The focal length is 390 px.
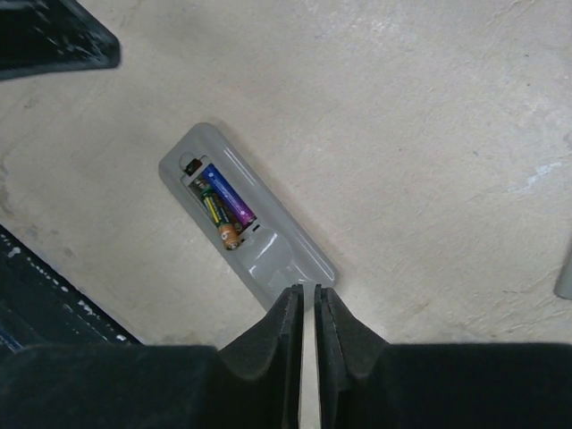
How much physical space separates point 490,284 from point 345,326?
0.152 metres

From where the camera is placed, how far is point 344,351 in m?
0.079

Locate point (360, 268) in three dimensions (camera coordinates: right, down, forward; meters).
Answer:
(0.045, 0.033, 0.232)

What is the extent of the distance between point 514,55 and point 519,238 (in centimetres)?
10.2

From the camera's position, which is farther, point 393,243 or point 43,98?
point 43,98

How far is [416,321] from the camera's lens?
22.2 cm

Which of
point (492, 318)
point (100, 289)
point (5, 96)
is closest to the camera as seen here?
point (492, 318)

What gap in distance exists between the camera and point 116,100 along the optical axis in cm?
28.4

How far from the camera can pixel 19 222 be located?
12.20 inches

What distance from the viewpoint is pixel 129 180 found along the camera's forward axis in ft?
0.920

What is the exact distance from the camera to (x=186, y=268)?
0.877 ft

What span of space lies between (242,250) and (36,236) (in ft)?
0.587

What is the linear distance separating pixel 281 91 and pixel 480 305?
0.575 feet

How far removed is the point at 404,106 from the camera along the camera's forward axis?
0.225m

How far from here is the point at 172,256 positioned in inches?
10.64

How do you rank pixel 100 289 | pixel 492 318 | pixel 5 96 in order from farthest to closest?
pixel 5 96, pixel 100 289, pixel 492 318

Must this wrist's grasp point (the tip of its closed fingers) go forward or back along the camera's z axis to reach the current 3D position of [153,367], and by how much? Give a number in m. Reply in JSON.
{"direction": "back", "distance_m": 0.114}

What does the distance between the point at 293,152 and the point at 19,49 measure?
0.143 meters

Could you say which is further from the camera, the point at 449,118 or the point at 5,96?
the point at 5,96

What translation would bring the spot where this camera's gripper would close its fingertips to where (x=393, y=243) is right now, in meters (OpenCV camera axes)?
(0.055, -0.011, 0.079)

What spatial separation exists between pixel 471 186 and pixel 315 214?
0.093 metres

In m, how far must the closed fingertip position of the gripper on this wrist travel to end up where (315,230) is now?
0.095

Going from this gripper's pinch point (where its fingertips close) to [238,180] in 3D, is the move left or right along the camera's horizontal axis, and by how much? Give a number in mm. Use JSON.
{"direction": "left", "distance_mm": 37}

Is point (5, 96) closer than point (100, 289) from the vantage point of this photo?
No

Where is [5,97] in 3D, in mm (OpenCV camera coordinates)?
(-215, -90, 313)

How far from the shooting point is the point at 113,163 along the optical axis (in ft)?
0.933

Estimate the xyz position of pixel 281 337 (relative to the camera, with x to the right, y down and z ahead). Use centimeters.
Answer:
(-0.1, 2.9, 9.0)
